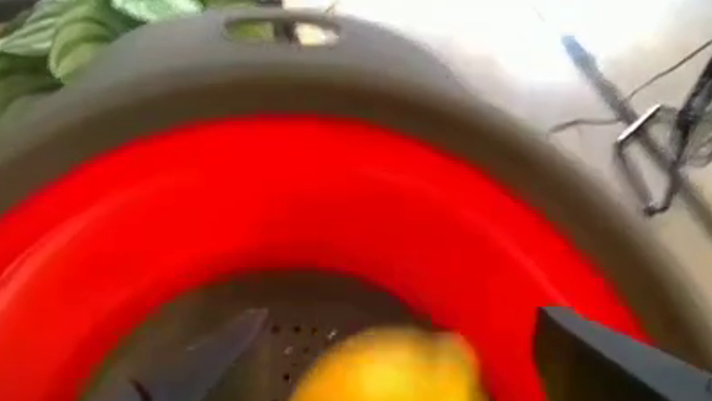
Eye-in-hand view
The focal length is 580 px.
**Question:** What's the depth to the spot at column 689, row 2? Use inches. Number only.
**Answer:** 88.8

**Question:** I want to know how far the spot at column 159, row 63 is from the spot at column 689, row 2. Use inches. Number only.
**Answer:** 102.2

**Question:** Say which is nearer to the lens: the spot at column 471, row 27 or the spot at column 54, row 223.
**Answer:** spot at column 54, row 223

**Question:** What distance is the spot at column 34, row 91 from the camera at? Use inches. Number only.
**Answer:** 10.8

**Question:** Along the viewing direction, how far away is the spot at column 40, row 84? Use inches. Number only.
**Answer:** 10.8

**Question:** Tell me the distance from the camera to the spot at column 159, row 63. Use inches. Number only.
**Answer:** 5.9

